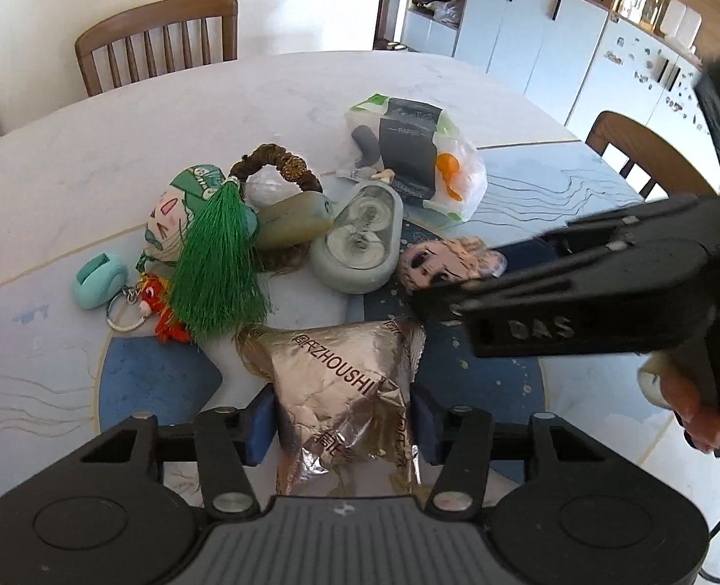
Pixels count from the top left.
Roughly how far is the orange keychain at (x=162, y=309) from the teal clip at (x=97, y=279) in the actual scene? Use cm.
4.5 centimeters
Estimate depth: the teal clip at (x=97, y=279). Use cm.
17.2 centimeters
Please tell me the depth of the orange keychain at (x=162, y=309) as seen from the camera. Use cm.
18.1 centimeters
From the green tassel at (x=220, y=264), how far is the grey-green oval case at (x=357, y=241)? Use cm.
7.3 centimeters
